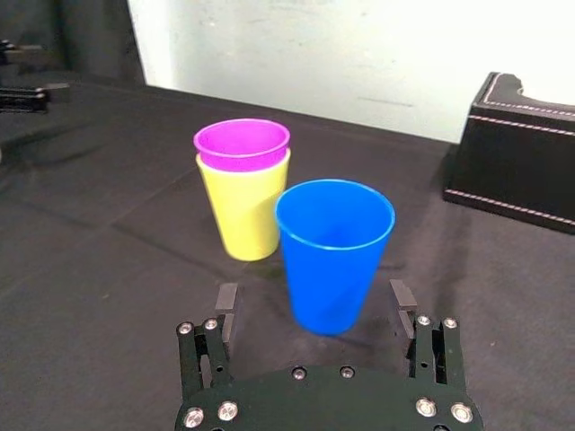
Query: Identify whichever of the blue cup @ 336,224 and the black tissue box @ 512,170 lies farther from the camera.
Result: black tissue box
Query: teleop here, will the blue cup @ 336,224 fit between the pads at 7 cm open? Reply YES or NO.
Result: YES
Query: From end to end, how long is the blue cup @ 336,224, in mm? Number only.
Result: 92
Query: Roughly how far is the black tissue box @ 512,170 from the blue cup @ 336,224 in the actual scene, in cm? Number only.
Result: 17.8
